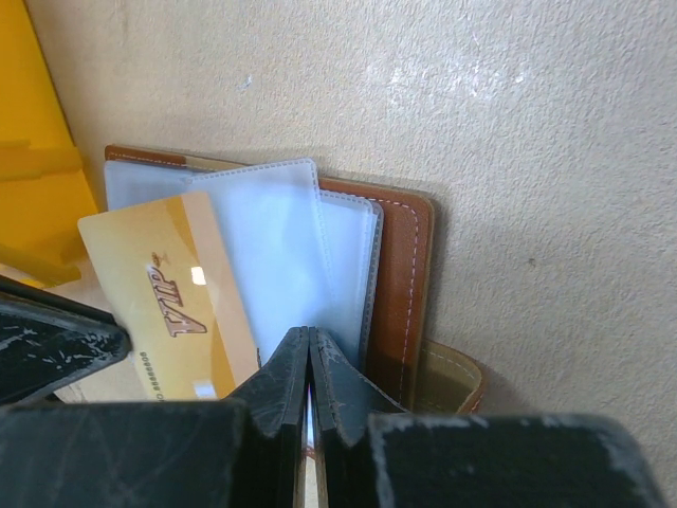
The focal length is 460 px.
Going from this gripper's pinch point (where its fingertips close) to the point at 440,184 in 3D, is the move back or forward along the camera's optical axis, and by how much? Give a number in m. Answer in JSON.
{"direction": "back", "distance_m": 0.030}

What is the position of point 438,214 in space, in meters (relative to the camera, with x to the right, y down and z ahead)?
(0.026, -0.010, 0.120)

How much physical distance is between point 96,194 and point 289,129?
0.441 ft

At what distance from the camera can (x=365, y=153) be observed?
128 millimetres

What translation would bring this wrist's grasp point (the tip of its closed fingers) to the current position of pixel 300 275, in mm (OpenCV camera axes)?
(-3, -21, -5)

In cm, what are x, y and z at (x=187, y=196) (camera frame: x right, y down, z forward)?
(-5.1, -1.9, 15.4)

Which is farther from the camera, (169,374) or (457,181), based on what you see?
(169,374)

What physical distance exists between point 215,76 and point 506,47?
9.7cm

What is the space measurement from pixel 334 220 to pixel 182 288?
0.221 ft

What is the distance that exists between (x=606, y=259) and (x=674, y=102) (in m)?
0.032

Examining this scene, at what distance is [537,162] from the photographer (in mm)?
103

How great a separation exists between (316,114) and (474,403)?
91 millimetres

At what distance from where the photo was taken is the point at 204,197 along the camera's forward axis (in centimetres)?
15.3

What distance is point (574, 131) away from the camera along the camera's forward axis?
98 mm

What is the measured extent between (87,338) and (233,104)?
0.098 metres

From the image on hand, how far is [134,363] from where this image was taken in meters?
0.176

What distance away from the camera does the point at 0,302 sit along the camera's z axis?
0.470 feet

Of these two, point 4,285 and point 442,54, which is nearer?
point 442,54

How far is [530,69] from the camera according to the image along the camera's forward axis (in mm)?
100

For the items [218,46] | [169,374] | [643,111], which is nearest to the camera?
[643,111]

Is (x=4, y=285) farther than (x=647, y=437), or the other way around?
(x=4, y=285)

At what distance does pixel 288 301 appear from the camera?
14.8 centimetres

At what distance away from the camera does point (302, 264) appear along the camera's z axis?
14.2 centimetres

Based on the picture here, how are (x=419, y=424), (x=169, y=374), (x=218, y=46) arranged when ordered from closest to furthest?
(x=419, y=424) → (x=218, y=46) → (x=169, y=374)

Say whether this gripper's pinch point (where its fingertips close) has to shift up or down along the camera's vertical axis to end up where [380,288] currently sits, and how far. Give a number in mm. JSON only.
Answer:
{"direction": "up", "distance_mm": 19}

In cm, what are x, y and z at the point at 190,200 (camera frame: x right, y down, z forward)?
(-5.0, -1.8, 15.4)

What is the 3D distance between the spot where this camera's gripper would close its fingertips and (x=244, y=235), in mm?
41
